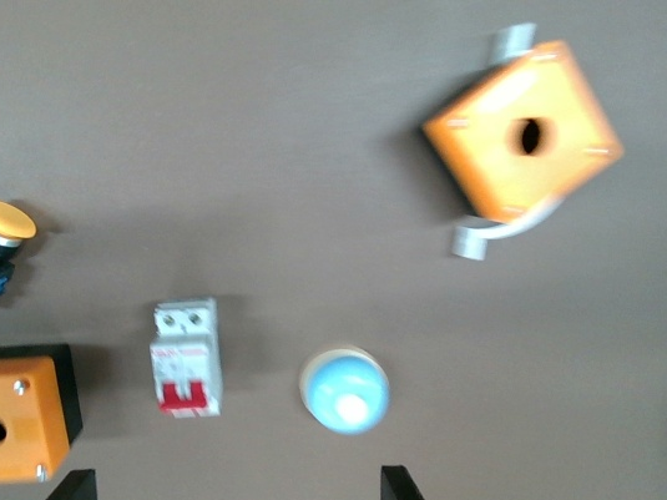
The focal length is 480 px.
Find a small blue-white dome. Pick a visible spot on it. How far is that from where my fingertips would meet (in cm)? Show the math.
Where the fingertips would meet: pixel (239, 476), depth ≈ 16.4 cm
Small blue-white dome: pixel (344, 389), depth ≈ 34.2 cm
Ahead = object depth - fingertip depth = 34.2 - 16.4 = 17.8 cm
Right of the fingertips ≈ 6.3 cm
Down from the fingertips ≈ 0.3 cm
Distance = √(ahead² + right² + down²) = √(17.8² + 6.3² + 0.3²) = 18.9 cm
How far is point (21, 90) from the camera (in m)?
0.325
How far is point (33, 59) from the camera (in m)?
0.320
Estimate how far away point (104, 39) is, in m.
0.317
